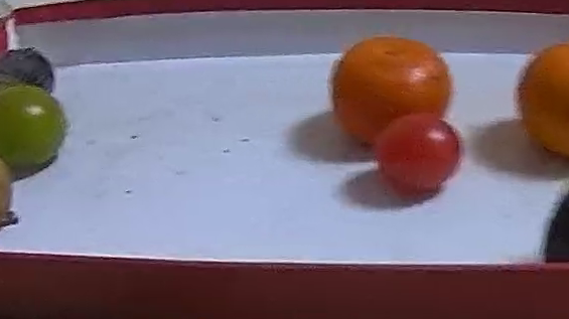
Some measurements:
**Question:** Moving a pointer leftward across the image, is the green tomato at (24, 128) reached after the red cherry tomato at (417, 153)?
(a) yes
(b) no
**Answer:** a

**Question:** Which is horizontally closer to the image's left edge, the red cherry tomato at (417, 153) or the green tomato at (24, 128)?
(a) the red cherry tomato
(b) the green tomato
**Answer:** b

